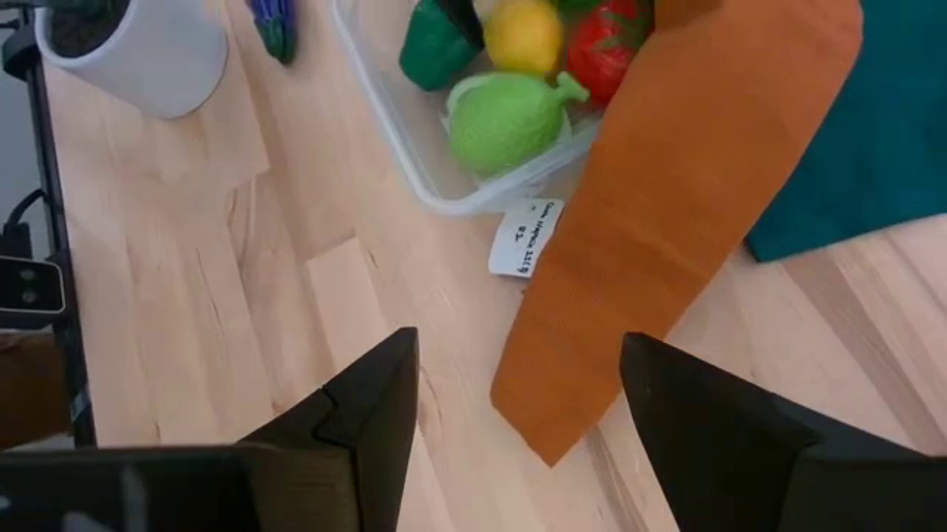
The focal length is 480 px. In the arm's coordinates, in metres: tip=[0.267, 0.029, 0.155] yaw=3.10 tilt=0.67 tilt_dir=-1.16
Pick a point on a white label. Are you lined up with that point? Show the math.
White label: pixel (527, 226)
Spot straight below the gripper: (580, 370)
Gap right in the picture ~ -0.026 m
Gap up in the picture ~ 0.079 m
Picture right, in the arm's axes = (cos(yaw), sin(yaw)) = (cos(3.10), sin(3.10)) = (-0.999, 0.042)
Picture up, in the arm's axes = (-sin(yaw), cos(yaw)) = (-0.042, -0.999)
Move = gap right * picture right + gap up * picture up = -0.026 * (-0.999, 0.042) + 0.079 * (-0.042, -0.999) = (0.023, -0.080) m
Goal = tip + move = (0.267, 0.029) + (0.023, -0.080) = (0.290, -0.051) m
Length of the move = sqrt(0.023**2 + (-0.080)**2) = 0.083 m
Lined up (within 0.02 m)? 0.083 >= 0.02, so no
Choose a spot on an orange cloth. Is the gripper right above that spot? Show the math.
Orange cloth: pixel (737, 73)
Spot straight below the gripper: (580, 370)
Gap right in the picture ~ 0.071 m
Gap up in the picture ~ 0.110 m
Picture right, in the arm's axes = (cos(yaw), sin(yaw)) = (cos(3.10), sin(3.10)) = (-0.999, 0.042)
Picture up, in the arm's axes = (-sin(yaw), cos(yaw)) = (-0.042, -0.999)
Move = gap right * picture right + gap up * picture up = 0.071 * (-0.999, 0.042) + 0.110 * (-0.042, -0.999) = (-0.076, -0.107) m
Goal = tip + move = (0.267, 0.029) + (-0.076, -0.107) = (0.191, -0.078) m
Length of the move = sqrt((-0.076)**2 + (-0.107)**2) = 0.131 m
Lined up (within 0.02 m)? 0.131 >= 0.02, so no
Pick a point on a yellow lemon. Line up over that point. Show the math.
Yellow lemon: pixel (524, 24)
Spot straight below the gripper: (580, 370)
Gap right in the picture ~ -0.017 m
Gap up in the picture ~ 0.179 m
Picture right, in the arm's axes = (cos(yaw), sin(yaw)) = (cos(3.10), sin(3.10)) = (-0.999, 0.042)
Picture up, in the arm's axes = (-sin(yaw), cos(yaw)) = (-0.042, -0.999)
Move = gap right * picture right + gap up * picture up = -0.017 * (-0.999, 0.042) + 0.179 * (-0.042, -0.999) = (0.009, -0.180) m
Goal = tip + move = (0.267, 0.029) + (0.009, -0.180) = (0.276, -0.151) m
Length of the move = sqrt(0.009**2 + (-0.180)**2) = 0.180 m
Already lined up (within 0.02 m)? 0.180 >= 0.02, so no
